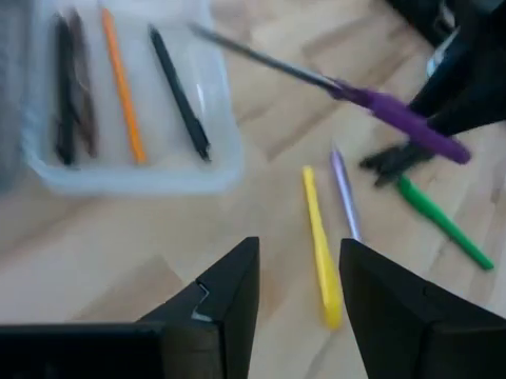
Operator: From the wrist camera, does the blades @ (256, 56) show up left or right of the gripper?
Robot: left
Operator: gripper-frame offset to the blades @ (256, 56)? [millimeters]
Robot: left: 25 mm, up: 69 mm and forward: 295 mm
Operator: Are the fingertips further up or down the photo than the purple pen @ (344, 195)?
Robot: down
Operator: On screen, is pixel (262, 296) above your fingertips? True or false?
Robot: false
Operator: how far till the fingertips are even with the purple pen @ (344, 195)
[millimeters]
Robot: 206 mm
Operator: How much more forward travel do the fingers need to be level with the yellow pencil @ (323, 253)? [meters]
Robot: 0.152 m
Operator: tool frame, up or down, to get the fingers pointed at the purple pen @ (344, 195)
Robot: down
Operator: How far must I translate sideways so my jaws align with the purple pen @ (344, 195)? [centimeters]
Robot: right: 5.9 cm
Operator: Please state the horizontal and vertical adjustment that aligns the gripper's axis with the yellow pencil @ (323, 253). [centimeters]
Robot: right: 3.3 cm and down: 8.8 cm
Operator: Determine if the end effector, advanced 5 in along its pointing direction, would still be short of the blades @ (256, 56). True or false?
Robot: true
